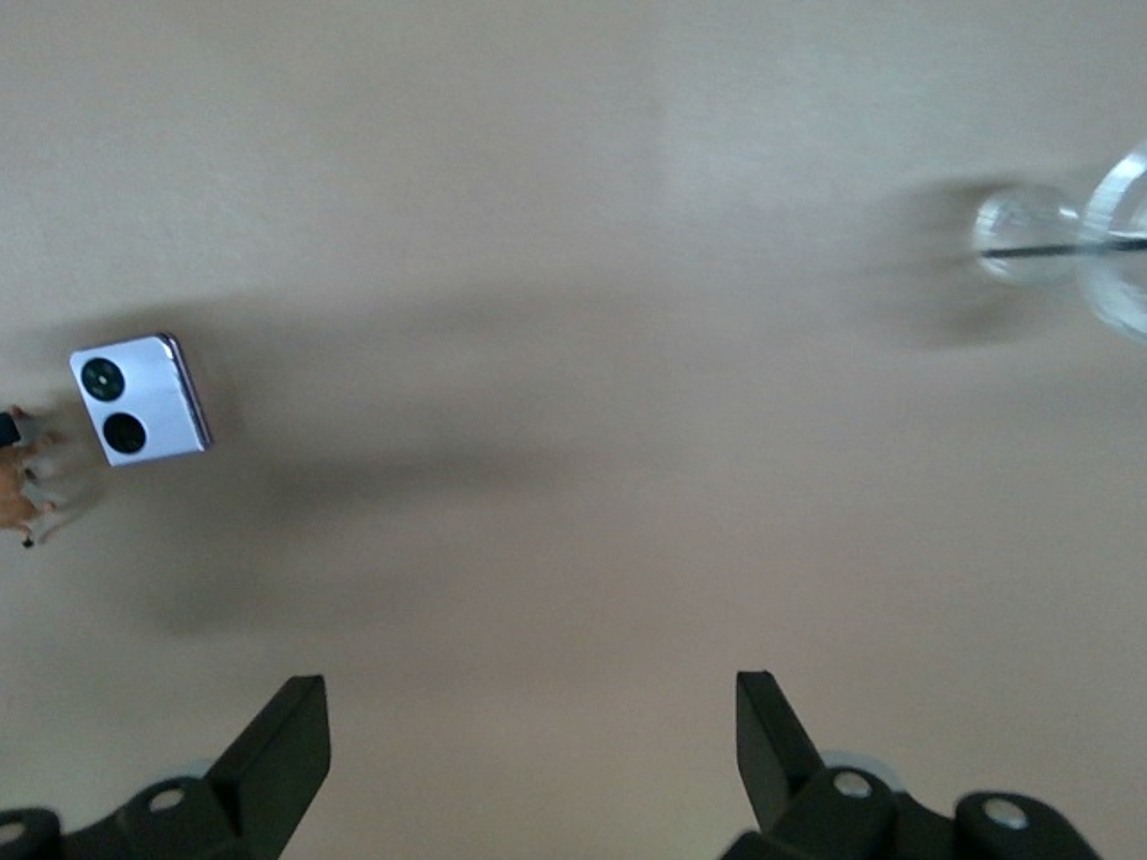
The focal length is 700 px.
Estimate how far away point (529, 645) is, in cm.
53.6
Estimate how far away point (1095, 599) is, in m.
0.490
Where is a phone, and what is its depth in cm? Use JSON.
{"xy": [137, 389], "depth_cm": 48.3}
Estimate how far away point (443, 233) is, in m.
0.452
